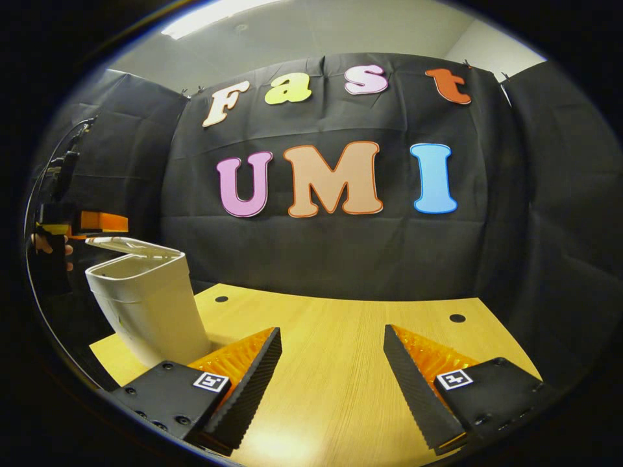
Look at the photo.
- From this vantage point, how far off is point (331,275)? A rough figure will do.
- Roughly 79cm
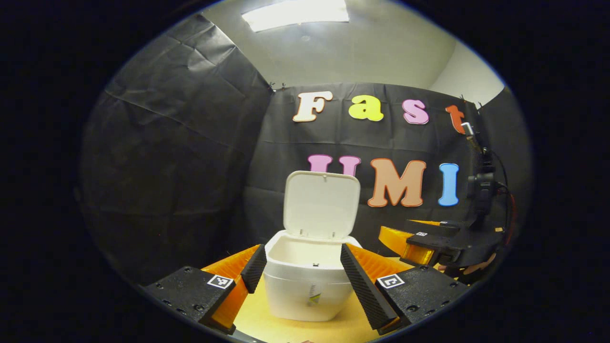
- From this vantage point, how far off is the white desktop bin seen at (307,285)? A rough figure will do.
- Roughly 21cm
